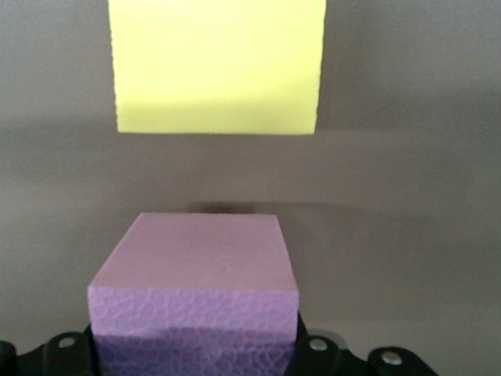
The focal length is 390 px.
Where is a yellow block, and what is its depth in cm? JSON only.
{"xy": [217, 26], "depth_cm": 11.1}
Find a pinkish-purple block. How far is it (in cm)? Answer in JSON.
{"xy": [196, 268], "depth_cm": 11.8}
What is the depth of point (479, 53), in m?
0.167
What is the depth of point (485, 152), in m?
0.181
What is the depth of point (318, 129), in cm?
18.1
